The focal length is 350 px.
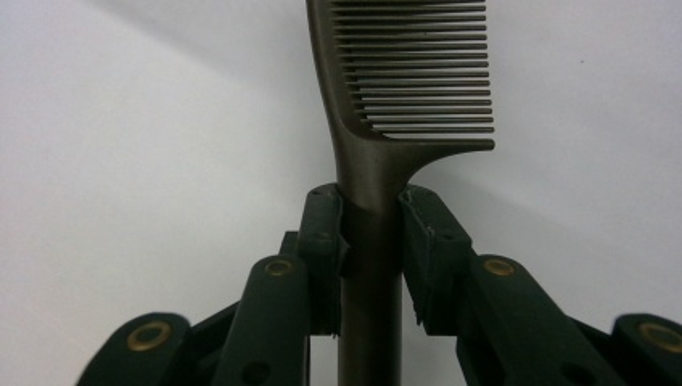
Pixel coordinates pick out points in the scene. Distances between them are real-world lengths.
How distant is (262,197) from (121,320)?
81mm

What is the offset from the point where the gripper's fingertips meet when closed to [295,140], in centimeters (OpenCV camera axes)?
(-2.8, -2.9, 3.7)

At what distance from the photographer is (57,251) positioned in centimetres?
15.4

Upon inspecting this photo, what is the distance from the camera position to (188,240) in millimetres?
149

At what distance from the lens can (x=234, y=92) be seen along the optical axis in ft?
0.504

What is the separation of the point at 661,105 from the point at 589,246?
64 millimetres

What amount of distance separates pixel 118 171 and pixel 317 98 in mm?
95

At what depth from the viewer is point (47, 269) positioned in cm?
15.4

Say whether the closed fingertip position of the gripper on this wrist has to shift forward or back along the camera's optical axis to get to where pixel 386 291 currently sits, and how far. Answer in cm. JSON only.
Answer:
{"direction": "back", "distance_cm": 3.2}

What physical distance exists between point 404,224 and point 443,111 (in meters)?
0.029

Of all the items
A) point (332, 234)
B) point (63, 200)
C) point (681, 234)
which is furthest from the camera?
point (63, 200)

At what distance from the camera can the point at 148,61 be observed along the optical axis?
15.9cm

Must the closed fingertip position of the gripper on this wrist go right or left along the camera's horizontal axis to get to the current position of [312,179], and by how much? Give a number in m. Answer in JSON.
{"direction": "left", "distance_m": 0.020}

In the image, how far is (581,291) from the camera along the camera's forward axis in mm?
134

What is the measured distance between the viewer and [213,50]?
0.513 ft

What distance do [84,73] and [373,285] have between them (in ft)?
0.553

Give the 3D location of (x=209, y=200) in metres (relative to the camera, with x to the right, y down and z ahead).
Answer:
(-0.056, 0.003, 0.150)

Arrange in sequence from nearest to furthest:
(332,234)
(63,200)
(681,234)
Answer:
(332,234)
(681,234)
(63,200)

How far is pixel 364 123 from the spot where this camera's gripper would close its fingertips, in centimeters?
3.8

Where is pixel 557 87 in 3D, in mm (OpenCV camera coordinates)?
(89, -43, 142)

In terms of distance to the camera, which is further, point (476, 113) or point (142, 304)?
point (142, 304)

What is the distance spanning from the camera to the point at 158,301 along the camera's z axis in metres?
0.148

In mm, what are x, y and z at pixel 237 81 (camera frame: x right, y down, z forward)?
(-46, -49, 154)

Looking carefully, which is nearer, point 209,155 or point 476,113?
point 476,113

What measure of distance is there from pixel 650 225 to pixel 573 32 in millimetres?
83

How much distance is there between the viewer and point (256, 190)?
0.149 m

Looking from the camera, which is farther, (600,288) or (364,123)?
(600,288)
